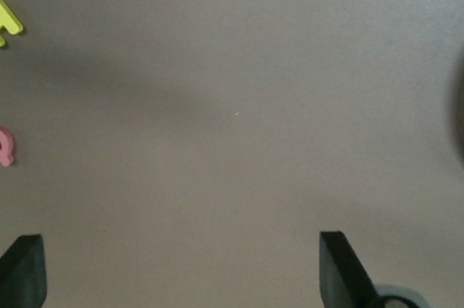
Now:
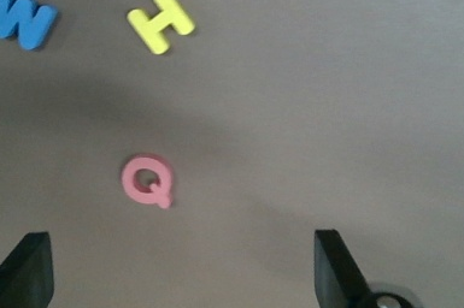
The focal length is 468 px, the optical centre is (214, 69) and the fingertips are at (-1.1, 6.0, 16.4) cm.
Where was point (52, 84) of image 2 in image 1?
out of view
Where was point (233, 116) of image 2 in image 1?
[55, 95]
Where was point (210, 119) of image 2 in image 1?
[38, 98]
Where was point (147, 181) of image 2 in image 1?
out of view
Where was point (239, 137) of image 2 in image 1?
[61, 112]
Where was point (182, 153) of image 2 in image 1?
[19, 124]
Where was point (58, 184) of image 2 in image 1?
out of view
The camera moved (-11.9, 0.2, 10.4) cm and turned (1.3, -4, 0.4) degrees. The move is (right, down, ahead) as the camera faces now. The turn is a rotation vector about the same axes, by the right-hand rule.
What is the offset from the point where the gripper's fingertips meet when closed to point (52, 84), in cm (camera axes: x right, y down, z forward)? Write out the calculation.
Same point in image 1: out of view, so can't triangulate
Depth by eye ≈ 30.7 cm
Right of the camera = (x − centre x) × depth ÷ focal length = (52 − 214) × 30.7 ÷ 468 = -10.6 cm
Down from the camera = (y − centre y) × depth ÷ focal length = (84 − 69) × 30.7 ÷ 468 = 1.0 cm
From the fingertips = (right, down, depth) − fingertips = (-10.6, 1.0, 30.7) − (-1.1, 6.0, 16.4) = (-9.5, -5.0, 14.3) cm
Between the fingers? no
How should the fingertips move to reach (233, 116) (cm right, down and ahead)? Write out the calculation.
Same point in image 1: (55, 95)
Lens distortion: small
Without the rotation = (55, 95) rotated by (-1.3, 4, -0.4) degrees = (91, 106)
Parallax in x = 91 − 233 = -142 px
Pixels from centre = 91 − 214 = -123 px
Depth = (focal length × move right − pixels from centre × move ahead) ÷ parallax = (468 × (-11.9) − (-123) × 10.4) ÷ (-142) = (-5569.2 − (-1279.2)) ÷ (-142) = -4290 ÷ (-142) = 30.2 cm
Right of the camera = (x − centre x) × depth ÷ focal length = (233 − 214) × 30.2 ÷ 468 = 1.2 cm
Down from the camera = (y − centre y) × depth ÷ focal length = (116 − 69) × 30.2 ÷ 468 = 3.0 cm
From the fingertips = (right, down, depth) − fingertips = (1.2, 3.0, 30.2) − (-1.1, 6.0, 16.4) = (2.3, -3.0, 13.8) cm
Between the fingers? no
